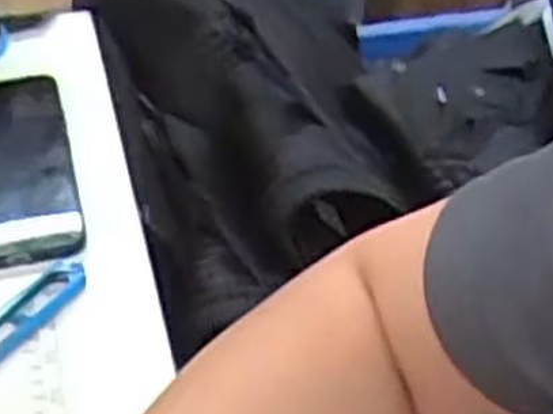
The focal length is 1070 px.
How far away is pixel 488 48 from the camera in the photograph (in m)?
0.902

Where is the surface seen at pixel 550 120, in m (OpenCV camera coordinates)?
(0.223, -0.071, 0.885)

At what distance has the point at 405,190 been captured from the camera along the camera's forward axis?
0.821 meters

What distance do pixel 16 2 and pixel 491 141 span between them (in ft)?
1.450

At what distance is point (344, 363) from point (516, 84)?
520 mm

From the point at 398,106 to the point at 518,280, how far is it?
21.24 inches

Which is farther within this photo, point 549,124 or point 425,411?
point 549,124

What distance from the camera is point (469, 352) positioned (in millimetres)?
381

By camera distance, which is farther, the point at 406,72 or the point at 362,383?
the point at 406,72

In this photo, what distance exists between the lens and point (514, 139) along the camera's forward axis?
87.1 cm

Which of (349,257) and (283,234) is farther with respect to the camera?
(283,234)

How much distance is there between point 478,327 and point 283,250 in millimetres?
424

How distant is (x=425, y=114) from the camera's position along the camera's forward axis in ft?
2.959

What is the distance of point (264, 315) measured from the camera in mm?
433

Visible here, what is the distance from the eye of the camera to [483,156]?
34.42 inches

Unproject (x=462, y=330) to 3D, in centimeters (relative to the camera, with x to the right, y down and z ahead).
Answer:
(6.5, 4.3, 38.1)

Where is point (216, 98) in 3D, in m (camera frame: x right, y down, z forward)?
(-0.049, -0.089, 0.868)

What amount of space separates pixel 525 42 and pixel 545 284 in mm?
579

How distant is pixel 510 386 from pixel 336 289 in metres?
0.089

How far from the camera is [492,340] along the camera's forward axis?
373mm

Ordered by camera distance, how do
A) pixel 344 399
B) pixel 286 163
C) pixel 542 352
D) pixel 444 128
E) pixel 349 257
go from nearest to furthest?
pixel 542 352 → pixel 344 399 → pixel 349 257 → pixel 286 163 → pixel 444 128

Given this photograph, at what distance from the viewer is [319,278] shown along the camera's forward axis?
0.449 metres

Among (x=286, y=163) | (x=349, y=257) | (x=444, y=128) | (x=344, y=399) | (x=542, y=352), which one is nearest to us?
(x=542, y=352)
